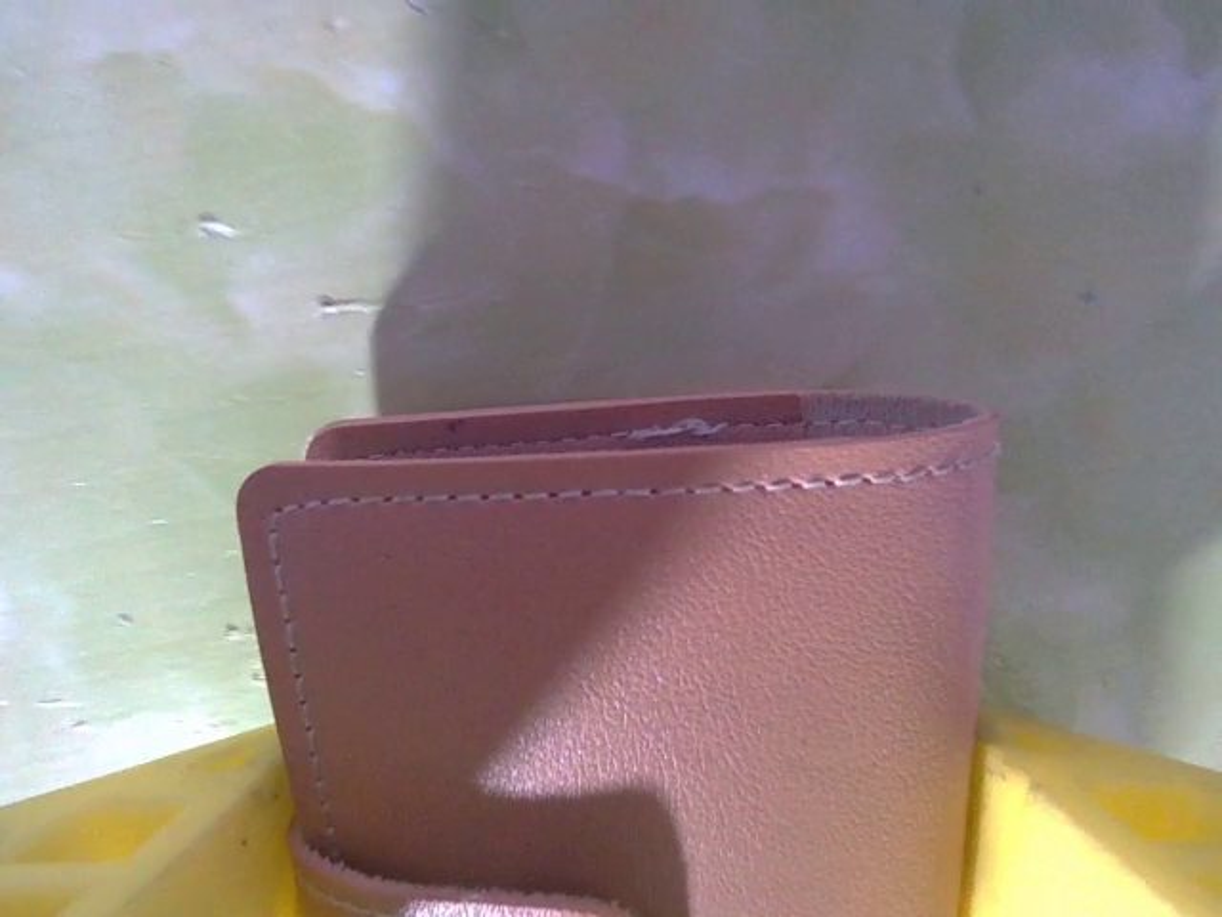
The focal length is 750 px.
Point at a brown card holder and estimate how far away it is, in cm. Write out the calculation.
Position in the image: (613, 658)
Edge pixels: (262, 655), (980, 655)
Size in pixels = 980 - 262 = 718 px
Physical size ~ 6.5 cm
Depth = focal length * physical size / size in pixels = 750 * 6.5 / 718 = 6.8 cm
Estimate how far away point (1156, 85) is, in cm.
8.2
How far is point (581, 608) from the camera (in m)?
0.06
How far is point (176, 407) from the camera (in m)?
0.09
